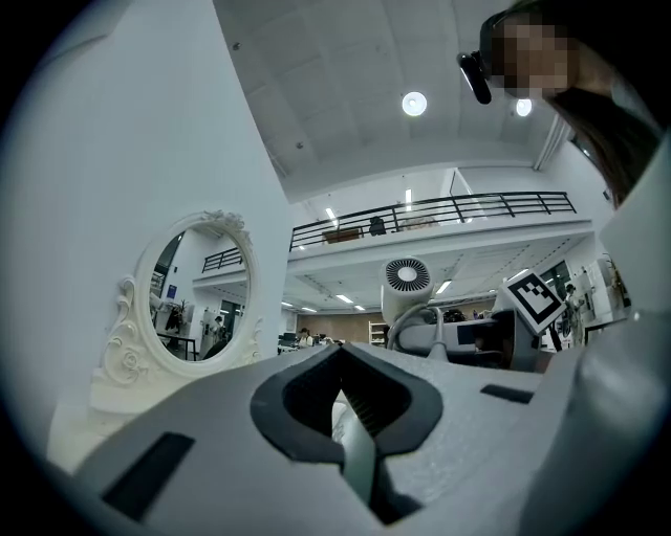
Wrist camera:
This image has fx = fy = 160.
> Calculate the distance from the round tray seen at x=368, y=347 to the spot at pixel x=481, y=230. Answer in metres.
Not in frame.
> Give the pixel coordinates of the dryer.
x=404, y=289
